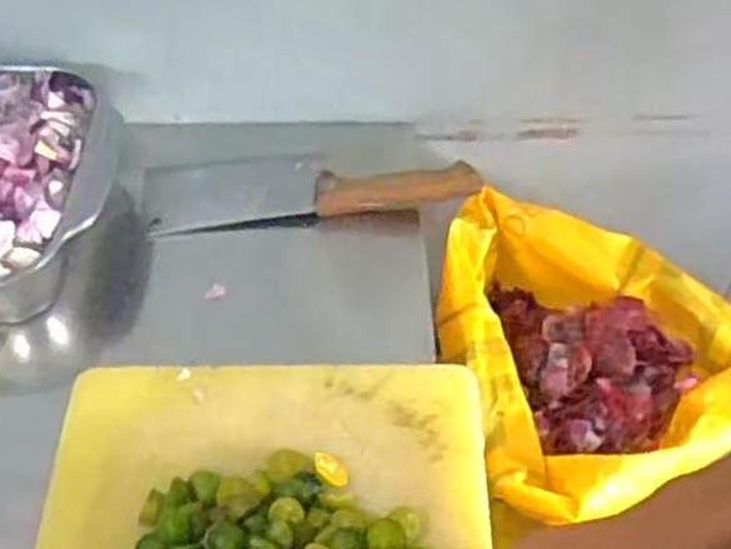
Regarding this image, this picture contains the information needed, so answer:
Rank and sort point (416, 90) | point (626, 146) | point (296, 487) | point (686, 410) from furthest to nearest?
point (626, 146) → point (416, 90) → point (686, 410) → point (296, 487)

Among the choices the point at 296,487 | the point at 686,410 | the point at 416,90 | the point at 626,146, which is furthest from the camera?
the point at 626,146

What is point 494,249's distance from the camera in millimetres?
929

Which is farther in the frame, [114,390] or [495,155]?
[495,155]

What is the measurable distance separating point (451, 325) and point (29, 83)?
1.441ft

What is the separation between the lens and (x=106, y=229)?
81.0cm

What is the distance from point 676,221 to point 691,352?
0.278 meters

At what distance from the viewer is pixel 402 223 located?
845 mm

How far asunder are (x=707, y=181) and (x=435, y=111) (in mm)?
335

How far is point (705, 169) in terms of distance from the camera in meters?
1.029

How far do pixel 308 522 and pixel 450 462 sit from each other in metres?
0.111

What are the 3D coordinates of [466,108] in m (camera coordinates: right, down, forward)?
(0.099, -0.164, 0.925)

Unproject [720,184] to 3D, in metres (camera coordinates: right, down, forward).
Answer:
(0.394, -0.100, 1.048)

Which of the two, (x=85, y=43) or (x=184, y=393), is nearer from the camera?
(x=184, y=393)

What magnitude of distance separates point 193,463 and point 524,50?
0.472m

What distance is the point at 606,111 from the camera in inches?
37.16

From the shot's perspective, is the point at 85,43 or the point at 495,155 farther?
the point at 495,155

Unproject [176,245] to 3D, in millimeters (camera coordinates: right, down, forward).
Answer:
(-170, -26, 835)

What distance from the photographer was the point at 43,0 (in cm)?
79.1

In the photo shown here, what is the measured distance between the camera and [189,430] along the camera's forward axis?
67.0 cm

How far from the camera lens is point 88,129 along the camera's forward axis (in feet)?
2.632

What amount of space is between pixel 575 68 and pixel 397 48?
174mm

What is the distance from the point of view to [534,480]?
73.3 cm
